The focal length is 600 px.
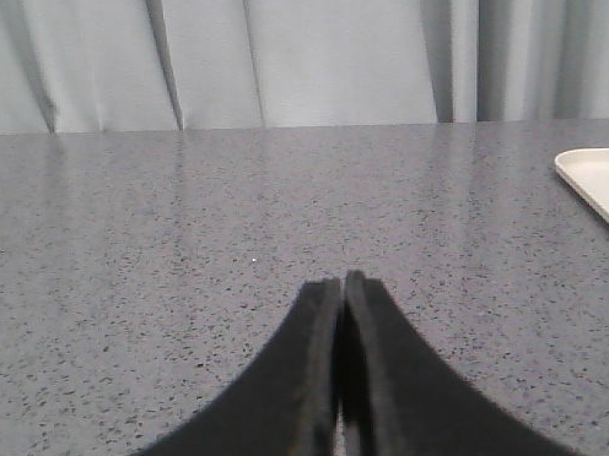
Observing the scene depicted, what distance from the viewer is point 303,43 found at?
619 mm

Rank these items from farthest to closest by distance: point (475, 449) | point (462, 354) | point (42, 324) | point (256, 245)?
point (256, 245)
point (42, 324)
point (462, 354)
point (475, 449)

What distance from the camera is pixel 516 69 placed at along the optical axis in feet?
2.054

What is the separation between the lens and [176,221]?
0.424m

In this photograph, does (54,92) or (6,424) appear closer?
(6,424)

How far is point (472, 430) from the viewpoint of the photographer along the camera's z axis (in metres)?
0.068

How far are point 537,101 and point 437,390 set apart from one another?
64.7cm

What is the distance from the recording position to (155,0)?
59.6cm

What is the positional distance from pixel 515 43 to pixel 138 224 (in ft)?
1.422

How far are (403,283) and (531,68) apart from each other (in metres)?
0.408

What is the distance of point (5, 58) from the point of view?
63.1cm

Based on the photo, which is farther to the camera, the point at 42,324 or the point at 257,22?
the point at 257,22

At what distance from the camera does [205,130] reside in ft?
2.125

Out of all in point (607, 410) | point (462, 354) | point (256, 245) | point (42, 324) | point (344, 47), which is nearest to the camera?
point (607, 410)

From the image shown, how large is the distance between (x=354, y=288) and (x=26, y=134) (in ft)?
2.118

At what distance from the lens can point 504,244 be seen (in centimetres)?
36.1

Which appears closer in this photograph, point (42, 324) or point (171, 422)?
point (171, 422)

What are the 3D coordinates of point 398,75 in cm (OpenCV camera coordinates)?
(9.9, -16.0, 61.8)

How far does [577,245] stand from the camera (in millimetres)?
353

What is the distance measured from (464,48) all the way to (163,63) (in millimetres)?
315

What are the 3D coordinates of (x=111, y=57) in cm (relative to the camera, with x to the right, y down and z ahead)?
(-19.7, -17.5, 62.0)

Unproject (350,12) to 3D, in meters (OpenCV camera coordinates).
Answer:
(0.046, -0.219, 0.596)

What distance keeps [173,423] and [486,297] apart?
6.35 inches
